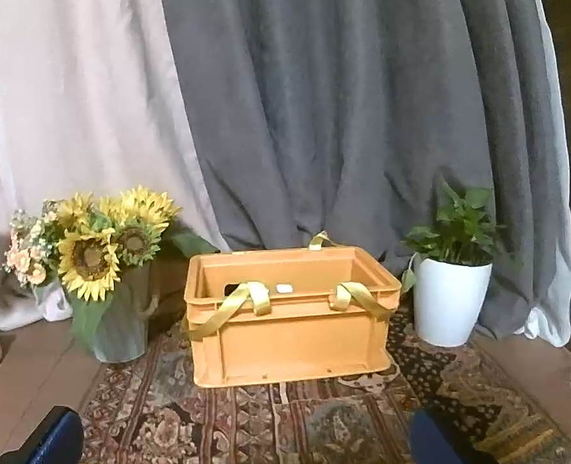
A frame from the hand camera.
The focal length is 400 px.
Query: Seen from the camera, which is farther off, the spot at (539, 55) or the spot at (481, 319)?
Result: The spot at (481, 319).
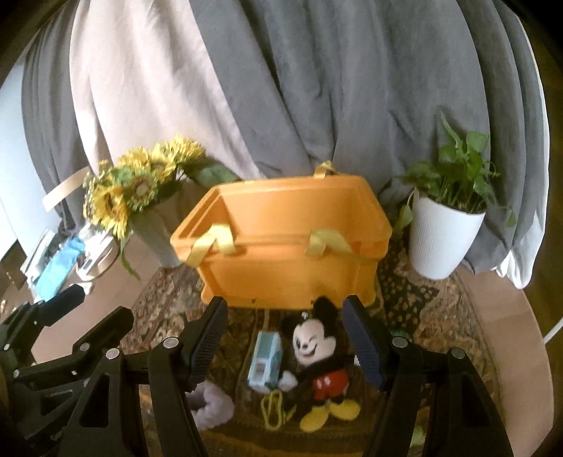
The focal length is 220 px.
Query: Seen from the camera, which is farther off, the spot at (438, 222) or the spot at (222, 171)?
Result: The spot at (222, 171).
